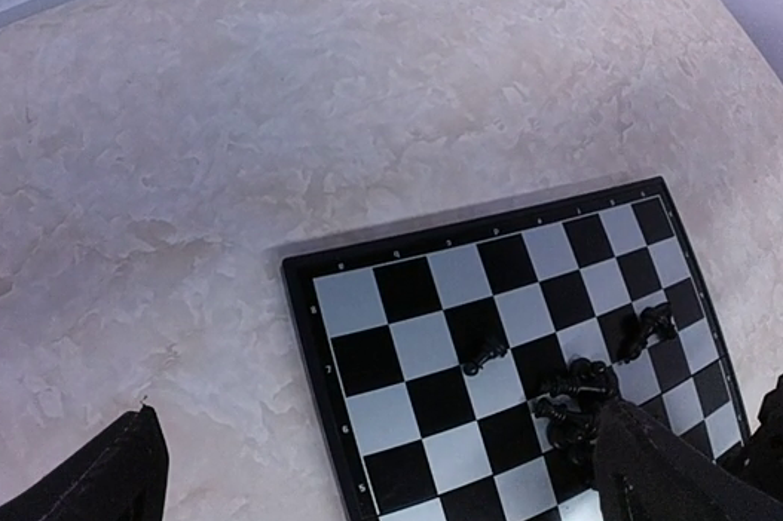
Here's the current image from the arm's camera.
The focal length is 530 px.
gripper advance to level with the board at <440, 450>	9.7 centimetres
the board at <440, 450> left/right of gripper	right
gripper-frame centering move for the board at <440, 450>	right 3.4 centimetres, down 14.4 centimetres
